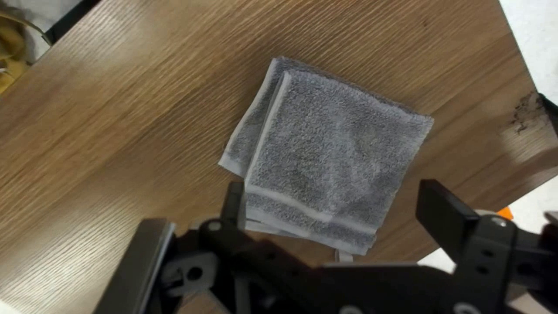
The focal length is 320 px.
Q1. Work out how far point column 225, row 210 is from the camera's viewpoint. (Unit: inches) Round it.
A1. 5 inches

Q2. Work out how far point column 385, row 57 is from the camera's viewpoint. (Unit: inches) Round it.
A2. 12 inches

Q3. Work out how far point column 276, row 158 is from the camera's viewpoint. (Unit: inches) Round it.
A3. 13 inches

Q4. Work out how far point column 314, row 18 is from the camera's viewpoint. (Unit: inches) Round it.
A4. 12 inches

Q5. Work out how far point column 362, row 104 is from the camera's viewpoint. (Unit: inches) Round it.
A5. 12 inches

Q6. Work out how far point column 486, row 295 is from the camera's viewpoint. (Unit: inches) Round it.
A6. 3 inches

Q7. Could you estimate how far point column 274, row 47 is from the camera (inches)? Round it.
A7. 12 inches

